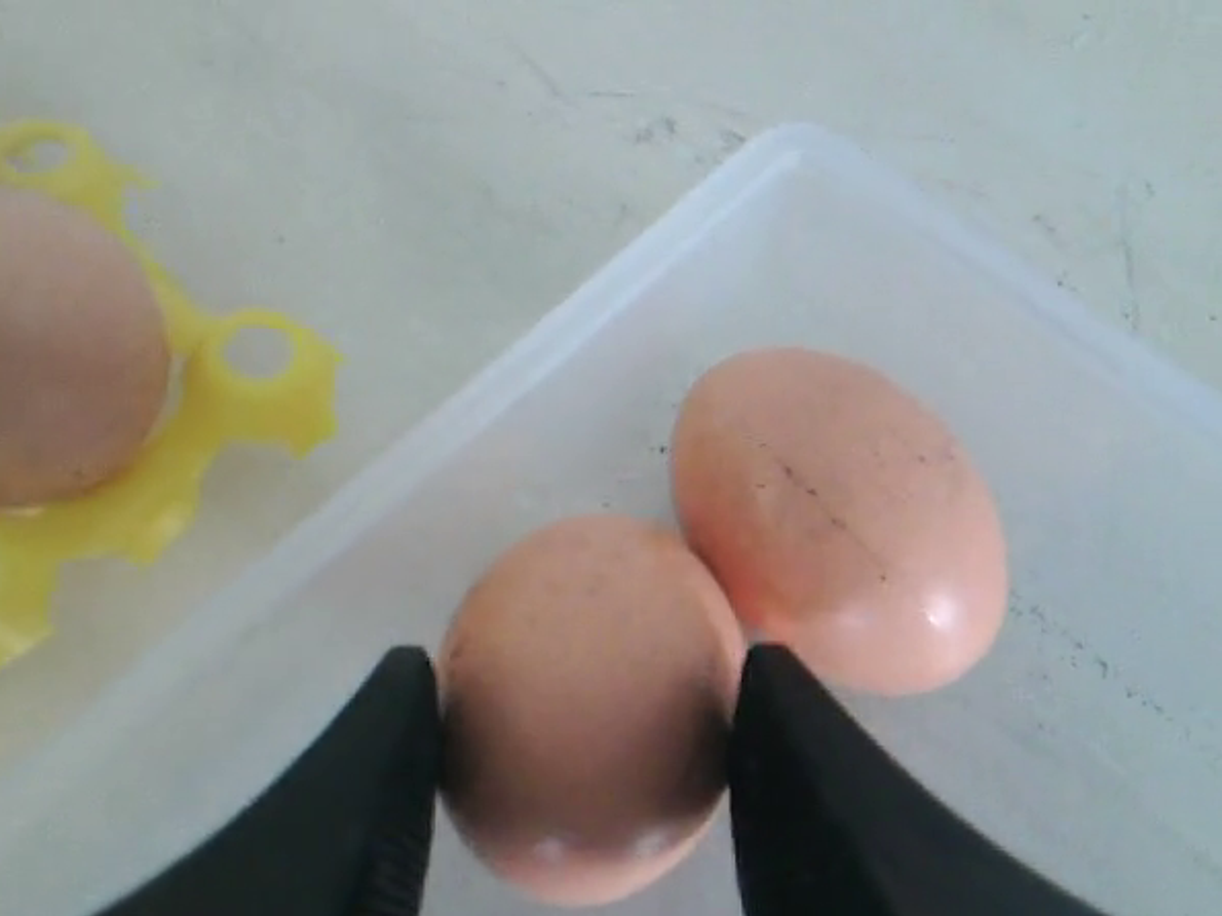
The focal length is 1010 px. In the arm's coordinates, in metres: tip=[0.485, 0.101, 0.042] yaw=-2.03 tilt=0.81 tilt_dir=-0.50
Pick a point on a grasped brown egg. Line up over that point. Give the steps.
Grasped brown egg: at (584, 721)
Going straight down, the gripper lands at: (589, 718)
Error right in the image ~ -0.002 m
Error up in the image ~ -0.003 m
Image right, in the arm's axes = (cos(yaw), sin(yaw)) = (cos(-2.03), sin(-2.03)) = (-0.443, -0.896)
Image up, in the arm's axes = (-sin(yaw), cos(yaw)) = (0.896, -0.443)
Move = error right * image right + error up * image up = -0.002 * (-0.443, -0.896) + (-0.003) * (0.896, -0.443) = (-0.002, 0.003) m
New position = tip + move = (0.485, 0.101) + (-0.002, 0.003) = (0.483, 0.104) m
Length of the move = sqrt((-0.002)**2 + 0.003**2) = 0.004 m
Lined up to begin with (within 0.02 m)? 0.004 < 0.02, so yes
